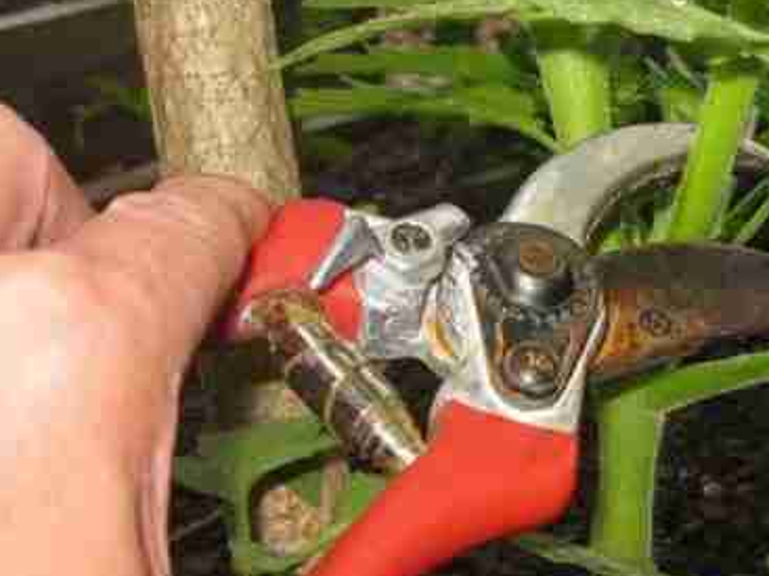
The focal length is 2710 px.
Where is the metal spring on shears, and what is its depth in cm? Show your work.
Position in the image: (336, 382)
Opposite edges: (262, 296), (409, 466)
Span in the image = sqrt((409 - 262)**2 + (466 - 296)**2) = 225 px
Actual span ~ 4.9 cm
Depth = focal length * actual span / span in the image = 2710 * 4.9 / 225 = 59.0 cm
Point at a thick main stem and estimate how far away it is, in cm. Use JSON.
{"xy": [629, 547], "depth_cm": 63.6}
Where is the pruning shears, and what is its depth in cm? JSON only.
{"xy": [487, 355], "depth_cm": 59.9}
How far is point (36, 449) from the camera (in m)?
0.48
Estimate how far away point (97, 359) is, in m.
0.49
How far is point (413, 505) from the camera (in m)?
0.58
